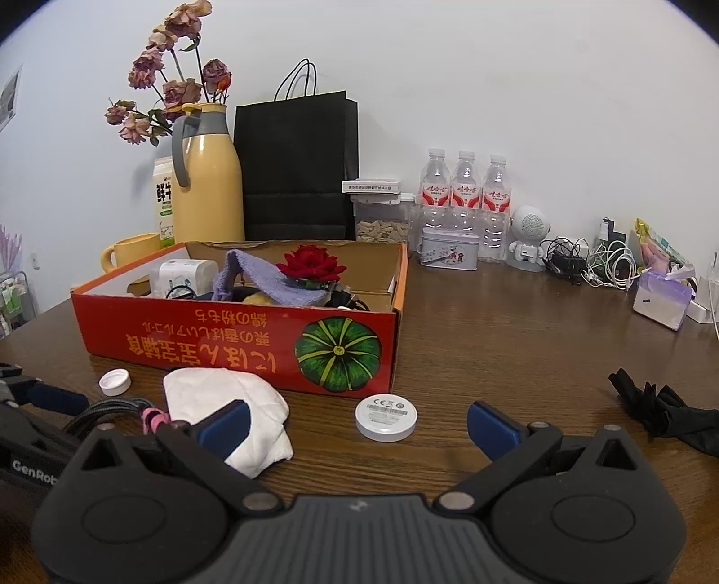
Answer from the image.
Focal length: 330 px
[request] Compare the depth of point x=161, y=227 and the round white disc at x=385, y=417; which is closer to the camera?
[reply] round white disc at x=385, y=417
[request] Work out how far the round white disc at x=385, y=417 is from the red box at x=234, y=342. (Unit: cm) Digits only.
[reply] 12.0
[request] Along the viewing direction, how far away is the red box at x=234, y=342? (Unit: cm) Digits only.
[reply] 23.2
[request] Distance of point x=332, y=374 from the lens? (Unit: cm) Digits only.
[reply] 23.1
